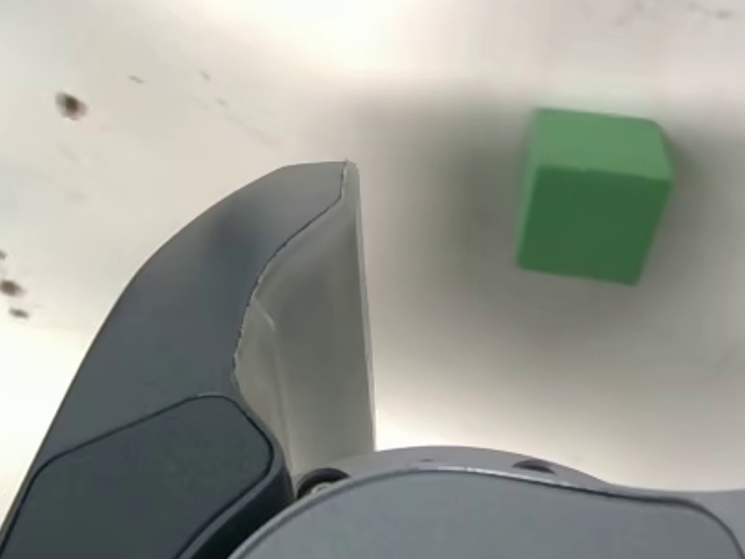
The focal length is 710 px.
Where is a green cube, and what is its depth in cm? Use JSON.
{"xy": [591, 191], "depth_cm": 20.8}
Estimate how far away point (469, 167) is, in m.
0.257
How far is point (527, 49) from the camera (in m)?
0.228
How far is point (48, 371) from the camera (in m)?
0.375
